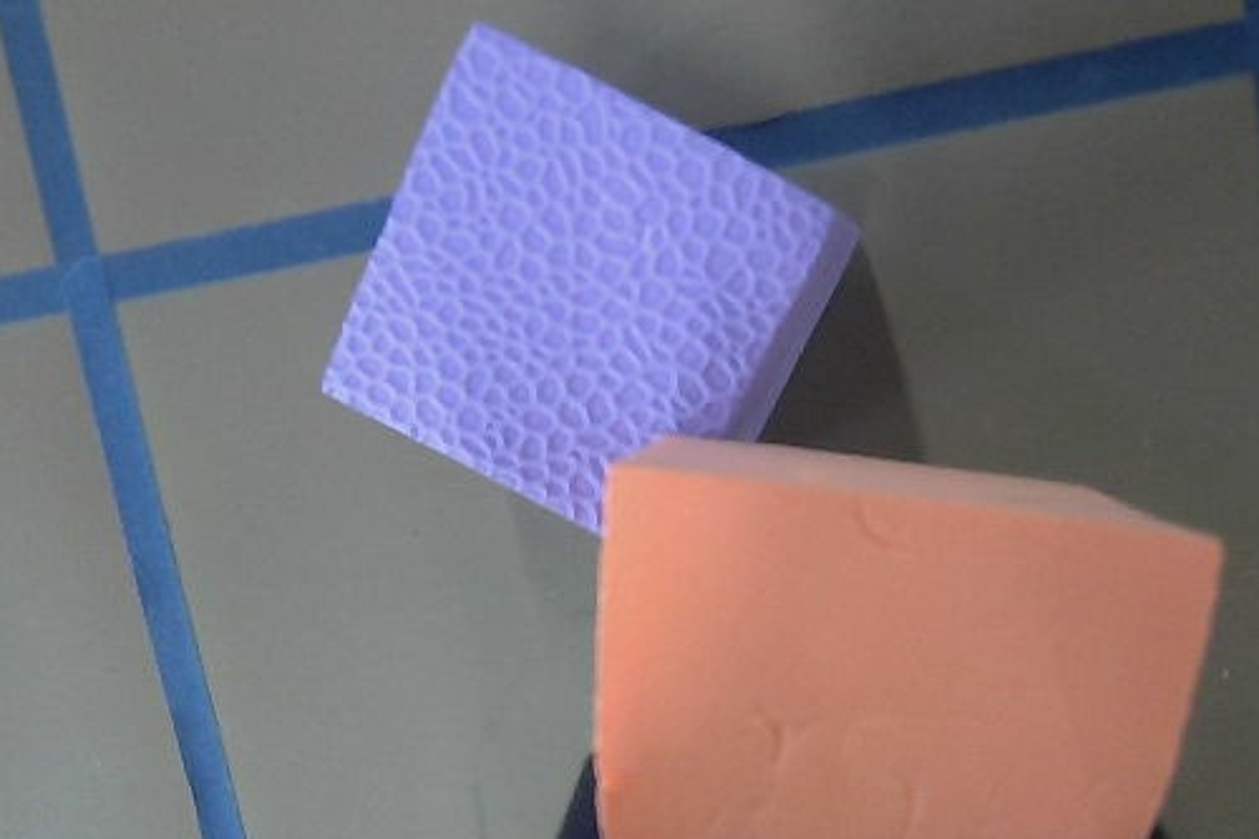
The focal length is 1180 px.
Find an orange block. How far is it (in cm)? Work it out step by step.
Pixel: (897, 777)
Edge pixels: (595, 729), (1165, 799)
Apparent size = sqrt((1165 - 595)^2 + (799 - 729)^2) = 574 px
True size ≈ 6.2 cm
Distance from the camera = focal length * true size / apparent size = 1180 * 6.2 / 574 = 12.7 cm
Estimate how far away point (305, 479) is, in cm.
24.6
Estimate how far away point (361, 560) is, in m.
0.248
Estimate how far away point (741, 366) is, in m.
0.167
